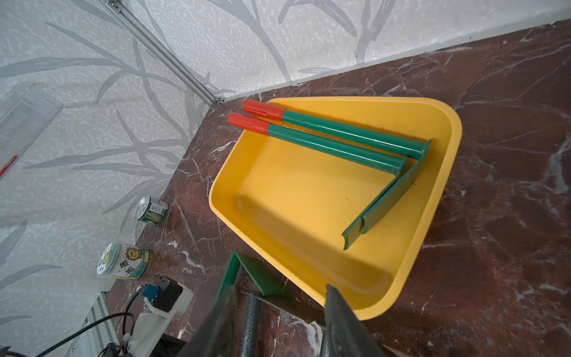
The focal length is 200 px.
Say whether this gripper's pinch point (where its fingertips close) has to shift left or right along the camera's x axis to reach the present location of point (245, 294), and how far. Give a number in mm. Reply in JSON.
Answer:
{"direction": "left", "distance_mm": 56}

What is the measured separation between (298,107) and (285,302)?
1.006 ft

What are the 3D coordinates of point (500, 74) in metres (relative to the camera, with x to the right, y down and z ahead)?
(0.298, -0.133, 0.270)

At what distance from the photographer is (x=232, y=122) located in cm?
42.4

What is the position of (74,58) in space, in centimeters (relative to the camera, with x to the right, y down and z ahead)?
(-55.6, -30.7, 54.4)

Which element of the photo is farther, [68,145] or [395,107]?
[68,145]

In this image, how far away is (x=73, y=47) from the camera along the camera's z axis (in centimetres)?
54.1

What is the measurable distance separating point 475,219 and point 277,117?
313 millimetres

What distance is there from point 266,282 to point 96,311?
653mm

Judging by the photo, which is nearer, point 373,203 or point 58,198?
point 373,203

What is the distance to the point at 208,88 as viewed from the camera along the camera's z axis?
0.785 meters

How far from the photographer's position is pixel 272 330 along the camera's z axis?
0.293 m

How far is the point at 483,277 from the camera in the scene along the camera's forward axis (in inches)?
7.91

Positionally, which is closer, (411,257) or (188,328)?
(411,257)

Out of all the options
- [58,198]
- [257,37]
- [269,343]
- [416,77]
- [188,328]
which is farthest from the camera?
[58,198]

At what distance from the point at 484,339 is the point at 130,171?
2.776 ft

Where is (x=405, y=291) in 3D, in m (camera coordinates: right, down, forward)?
(0.145, 0.119, 0.229)

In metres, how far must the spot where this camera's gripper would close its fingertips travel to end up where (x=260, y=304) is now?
0.263

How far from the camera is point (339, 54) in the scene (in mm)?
459

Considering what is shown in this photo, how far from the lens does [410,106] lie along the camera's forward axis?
0.248 m

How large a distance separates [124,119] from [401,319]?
2.685ft

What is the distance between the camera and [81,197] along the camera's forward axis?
584 mm

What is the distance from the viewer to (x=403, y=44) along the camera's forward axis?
0.389m

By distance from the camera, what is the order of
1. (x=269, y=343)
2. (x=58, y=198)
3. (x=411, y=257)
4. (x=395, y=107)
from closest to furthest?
1. (x=411, y=257)
2. (x=395, y=107)
3. (x=269, y=343)
4. (x=58, y=198)

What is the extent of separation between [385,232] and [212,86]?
745mm

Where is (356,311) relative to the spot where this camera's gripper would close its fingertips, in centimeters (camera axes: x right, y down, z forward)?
(7.1, 6.3, 9.1)

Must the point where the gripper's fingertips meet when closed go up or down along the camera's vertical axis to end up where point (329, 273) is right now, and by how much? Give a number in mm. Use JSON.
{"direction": "down", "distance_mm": 71}
